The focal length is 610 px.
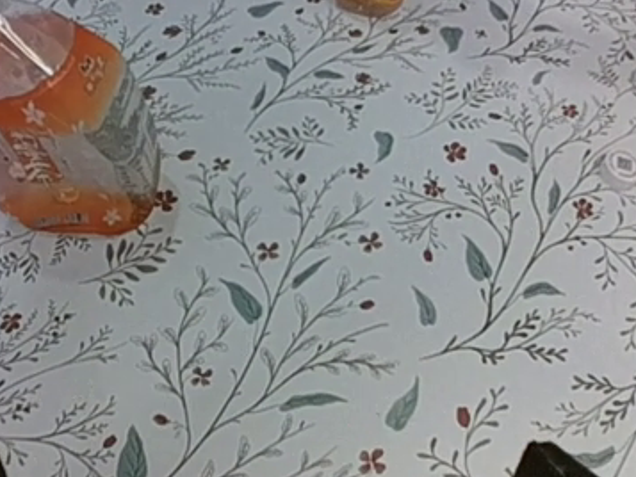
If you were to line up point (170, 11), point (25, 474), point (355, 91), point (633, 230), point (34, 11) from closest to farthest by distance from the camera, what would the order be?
point (34, 11) < point (25, 474) < point (633, 230) < point (355, 91) < point (170, 11)

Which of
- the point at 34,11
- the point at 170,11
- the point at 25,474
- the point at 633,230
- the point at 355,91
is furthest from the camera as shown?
the point at 170,11

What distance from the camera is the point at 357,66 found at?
1.477 ft

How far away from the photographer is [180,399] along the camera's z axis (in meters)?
0.319

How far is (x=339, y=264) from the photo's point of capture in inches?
14.25

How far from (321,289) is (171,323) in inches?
3.50

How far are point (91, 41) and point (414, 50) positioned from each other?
10.67 inches

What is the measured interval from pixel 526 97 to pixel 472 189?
10.2 centimetres

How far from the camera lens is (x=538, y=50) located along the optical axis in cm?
45.9

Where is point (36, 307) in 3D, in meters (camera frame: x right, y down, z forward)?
(-0.173, 0.045, 0.347)

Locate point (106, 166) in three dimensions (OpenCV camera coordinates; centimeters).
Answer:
(-11.1, -3.7, 30.3)

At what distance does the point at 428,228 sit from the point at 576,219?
10.1 centimetres

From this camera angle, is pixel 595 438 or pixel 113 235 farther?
pixel 113 235

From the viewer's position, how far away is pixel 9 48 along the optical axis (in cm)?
23.8

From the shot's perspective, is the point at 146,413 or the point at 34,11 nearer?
the point at 34,11

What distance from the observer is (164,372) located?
327 mm

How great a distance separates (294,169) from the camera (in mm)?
399

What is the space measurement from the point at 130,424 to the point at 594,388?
25.8 cm

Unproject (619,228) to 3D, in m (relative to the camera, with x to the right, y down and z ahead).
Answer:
(0.200, -0.003, 0.371)

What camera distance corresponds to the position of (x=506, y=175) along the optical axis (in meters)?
0.394

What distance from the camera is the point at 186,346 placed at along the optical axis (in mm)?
336

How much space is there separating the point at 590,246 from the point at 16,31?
34.9 cm

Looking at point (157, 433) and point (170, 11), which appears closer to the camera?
point (157, 433)
